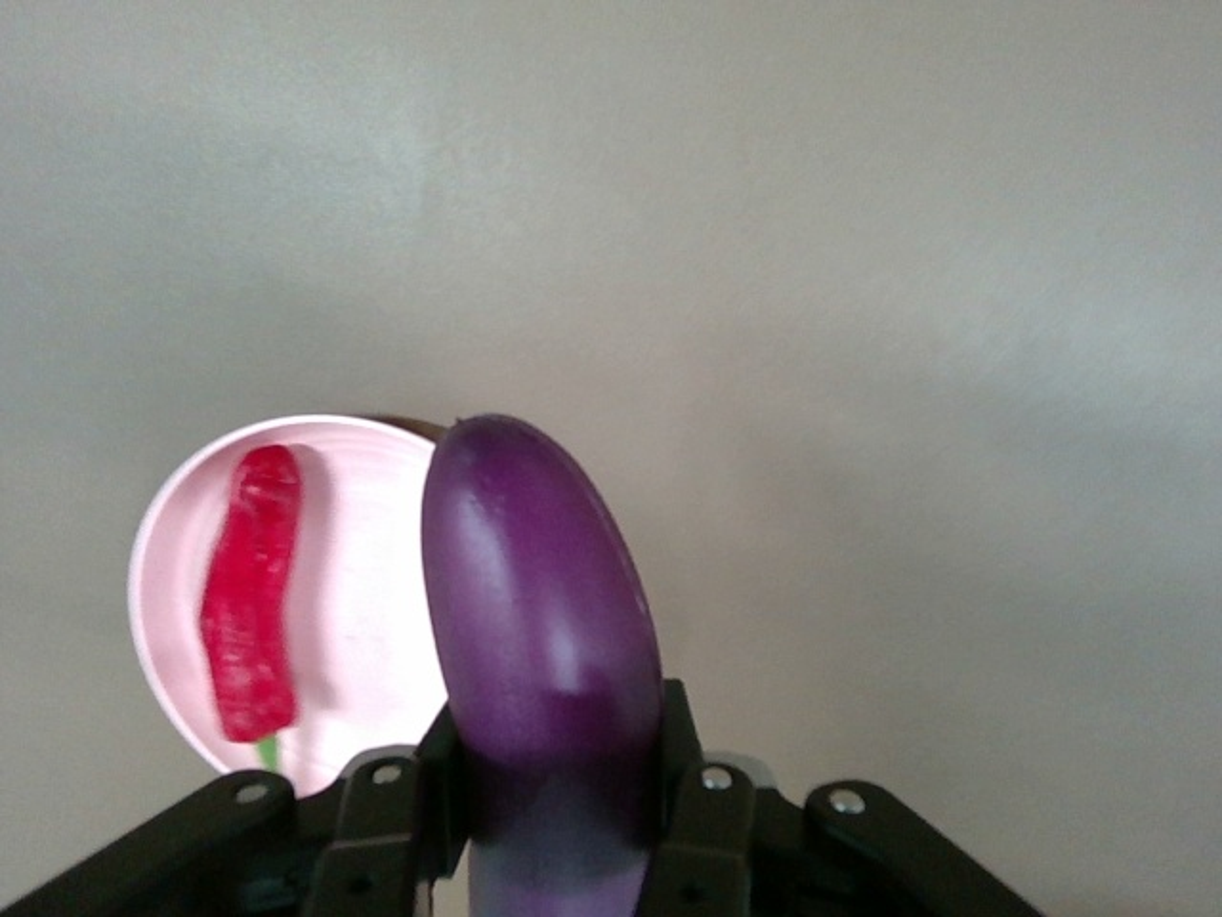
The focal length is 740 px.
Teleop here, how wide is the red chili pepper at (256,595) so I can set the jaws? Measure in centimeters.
3.4cm
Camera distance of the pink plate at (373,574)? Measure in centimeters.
33.8cm
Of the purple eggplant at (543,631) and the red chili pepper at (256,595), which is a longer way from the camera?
The red chili pepper
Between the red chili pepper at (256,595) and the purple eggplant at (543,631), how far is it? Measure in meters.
0.250m
